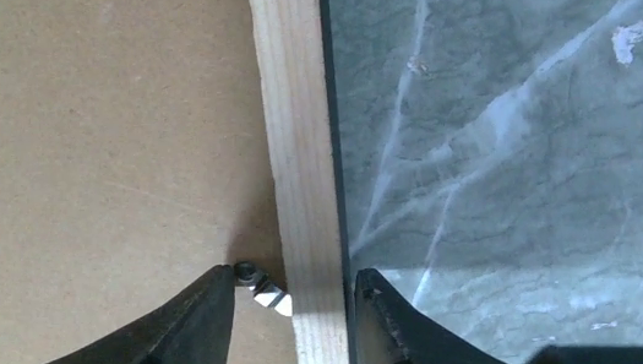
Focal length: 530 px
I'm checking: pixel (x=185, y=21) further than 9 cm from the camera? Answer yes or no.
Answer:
yes
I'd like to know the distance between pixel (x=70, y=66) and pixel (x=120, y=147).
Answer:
approx. 2.5 cm
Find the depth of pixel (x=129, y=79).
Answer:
approx. 14.5 cm
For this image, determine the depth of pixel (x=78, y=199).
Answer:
approx. 16.0 cm
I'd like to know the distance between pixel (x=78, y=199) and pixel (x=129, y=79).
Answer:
approx. 4.2 cm
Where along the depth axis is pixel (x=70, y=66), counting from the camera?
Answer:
approx. 14.6 cm
